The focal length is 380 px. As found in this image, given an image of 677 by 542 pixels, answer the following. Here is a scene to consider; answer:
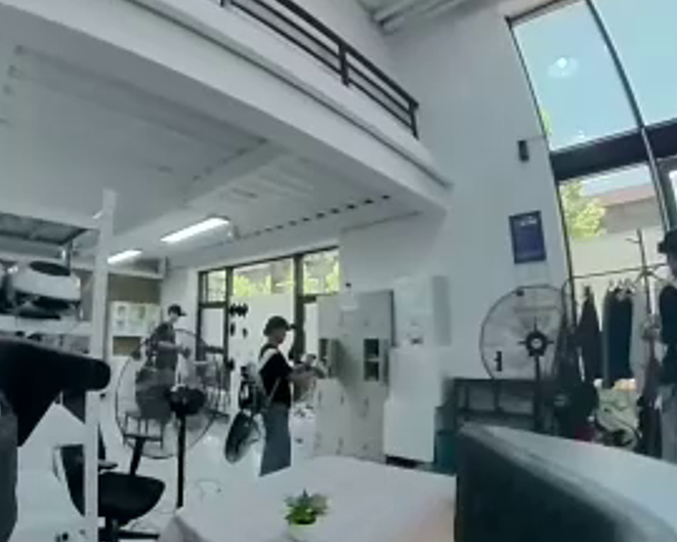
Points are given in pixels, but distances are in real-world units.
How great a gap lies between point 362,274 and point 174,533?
393.5cm

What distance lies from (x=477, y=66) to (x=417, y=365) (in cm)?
330.6

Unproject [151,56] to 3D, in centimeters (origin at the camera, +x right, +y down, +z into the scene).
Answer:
(-84.1, -103.3, 148.3)

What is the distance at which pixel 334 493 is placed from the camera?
992mm

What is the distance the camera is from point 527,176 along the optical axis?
3720mm

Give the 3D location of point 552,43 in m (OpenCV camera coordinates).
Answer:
(2.498, -2.403, 3.757)

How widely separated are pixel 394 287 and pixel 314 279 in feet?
4.82

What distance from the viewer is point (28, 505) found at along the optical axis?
1161 mm

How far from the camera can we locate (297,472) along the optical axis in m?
1.13

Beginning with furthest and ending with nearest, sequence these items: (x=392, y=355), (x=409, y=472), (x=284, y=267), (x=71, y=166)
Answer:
1. (x=284, y=267)
2. (x=392, y=355)
3. (x=71, y=166)
4. (x=409, y=472)

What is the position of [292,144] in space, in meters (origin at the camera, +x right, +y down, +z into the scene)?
(-0.291, -0.856, 2.476)

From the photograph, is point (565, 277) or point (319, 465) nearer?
point (319, 465)

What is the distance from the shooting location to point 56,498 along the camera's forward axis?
4.237 ft

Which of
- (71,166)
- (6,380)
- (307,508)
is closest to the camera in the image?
(6,380)

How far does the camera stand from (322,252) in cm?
522.6

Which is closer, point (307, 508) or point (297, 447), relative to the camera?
point (307, 508)

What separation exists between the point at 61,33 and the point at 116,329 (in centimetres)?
436.3

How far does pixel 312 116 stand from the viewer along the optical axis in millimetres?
2395

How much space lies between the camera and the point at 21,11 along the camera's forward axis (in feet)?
3.28

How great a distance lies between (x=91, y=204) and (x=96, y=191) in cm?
38.2

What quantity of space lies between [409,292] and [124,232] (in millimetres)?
3765

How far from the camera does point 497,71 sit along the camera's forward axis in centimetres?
394.0

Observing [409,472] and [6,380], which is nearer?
[6,380]
